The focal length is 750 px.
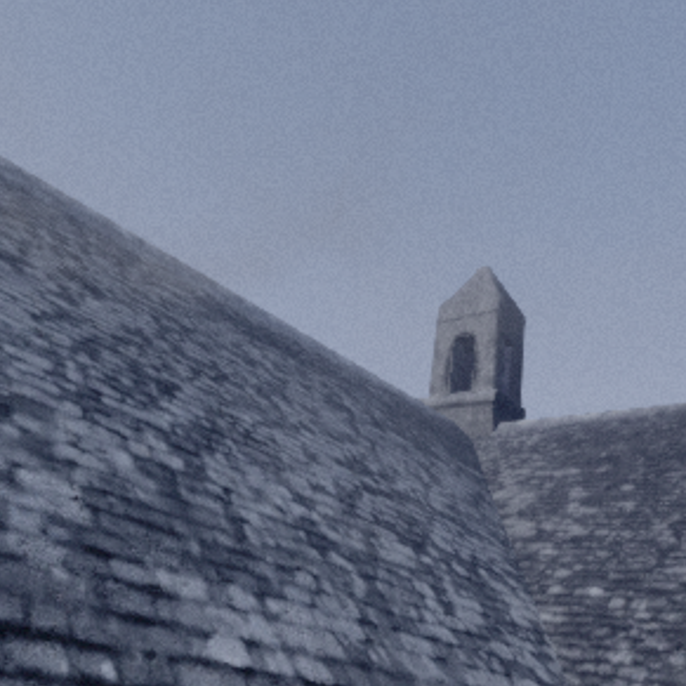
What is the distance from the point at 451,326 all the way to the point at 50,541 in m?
13.8

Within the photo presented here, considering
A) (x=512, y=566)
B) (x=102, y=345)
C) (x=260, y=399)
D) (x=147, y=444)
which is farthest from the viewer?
(x=512, y=566)

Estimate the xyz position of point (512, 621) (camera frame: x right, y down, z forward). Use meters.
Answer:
(1.79, 2.86, 8.22)

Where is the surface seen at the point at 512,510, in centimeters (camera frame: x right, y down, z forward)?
(260, 248, 1171)

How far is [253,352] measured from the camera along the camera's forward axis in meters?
10.1

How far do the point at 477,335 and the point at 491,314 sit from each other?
0.57 m

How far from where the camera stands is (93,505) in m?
4.72

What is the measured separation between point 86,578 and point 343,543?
3029 mm

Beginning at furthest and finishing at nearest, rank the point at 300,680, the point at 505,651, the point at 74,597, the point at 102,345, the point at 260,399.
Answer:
the point at 260,399 > the point at 505,651 > the point at 102,345 > the point at 300,680 > the point at 74,597

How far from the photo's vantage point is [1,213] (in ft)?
26.7

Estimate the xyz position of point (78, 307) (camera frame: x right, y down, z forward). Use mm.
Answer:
(-2474, -364, 7220)

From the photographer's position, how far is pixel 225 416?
24.1 feet

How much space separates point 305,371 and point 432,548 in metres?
3.64

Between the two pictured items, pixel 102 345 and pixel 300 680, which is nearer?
pixel 300 680

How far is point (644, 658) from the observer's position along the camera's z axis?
7.73m

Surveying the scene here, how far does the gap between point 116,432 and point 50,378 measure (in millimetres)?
619

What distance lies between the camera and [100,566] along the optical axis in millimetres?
4316

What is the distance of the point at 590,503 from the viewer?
11.0m

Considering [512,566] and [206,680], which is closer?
[206,680]

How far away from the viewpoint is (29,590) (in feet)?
12.5

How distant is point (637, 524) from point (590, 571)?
110 cm

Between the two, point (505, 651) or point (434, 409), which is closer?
point (505, 651)

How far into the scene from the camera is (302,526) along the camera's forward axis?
21.4 feet
